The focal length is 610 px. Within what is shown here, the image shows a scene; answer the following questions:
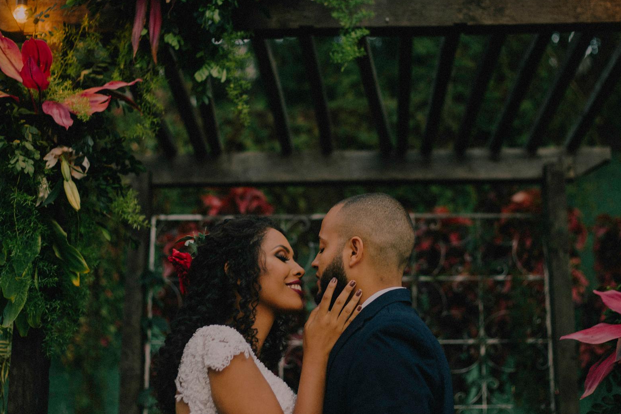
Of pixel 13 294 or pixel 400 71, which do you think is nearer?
pixel 13 294

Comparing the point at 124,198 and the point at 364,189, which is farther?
the point at 364,189

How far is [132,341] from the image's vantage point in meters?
4.07

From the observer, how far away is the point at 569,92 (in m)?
6.35

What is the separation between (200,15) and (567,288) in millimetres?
3046

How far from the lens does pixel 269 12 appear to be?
9.24ft

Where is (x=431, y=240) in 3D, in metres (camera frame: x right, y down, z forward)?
(0.96, 0.27, 4.83)

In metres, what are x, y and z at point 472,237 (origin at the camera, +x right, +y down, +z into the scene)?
(1.30, 0.24, 4.88)

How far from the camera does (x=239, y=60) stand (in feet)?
8.99

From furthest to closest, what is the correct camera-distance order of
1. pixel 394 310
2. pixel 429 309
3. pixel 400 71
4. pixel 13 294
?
1. pixel 429 309
2. pixel 400 71
3. pixel 13 294
4. pixel 394 310

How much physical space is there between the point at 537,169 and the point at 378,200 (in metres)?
2.85

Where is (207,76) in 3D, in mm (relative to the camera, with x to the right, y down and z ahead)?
(-451, -573, 2702)

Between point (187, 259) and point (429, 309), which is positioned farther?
point (429, 309)

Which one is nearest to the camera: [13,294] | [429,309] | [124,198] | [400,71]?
[13,294]

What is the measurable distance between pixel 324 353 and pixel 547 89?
223 inches

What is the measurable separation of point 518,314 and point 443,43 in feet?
7.25

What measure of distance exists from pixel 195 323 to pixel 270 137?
4.93 m

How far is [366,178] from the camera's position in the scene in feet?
14.4

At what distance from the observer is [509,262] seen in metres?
4.67

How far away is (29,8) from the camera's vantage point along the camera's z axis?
271 centimetres

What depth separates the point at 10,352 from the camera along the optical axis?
2.80 meters

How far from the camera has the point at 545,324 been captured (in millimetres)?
4488

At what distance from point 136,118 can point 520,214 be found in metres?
2.81
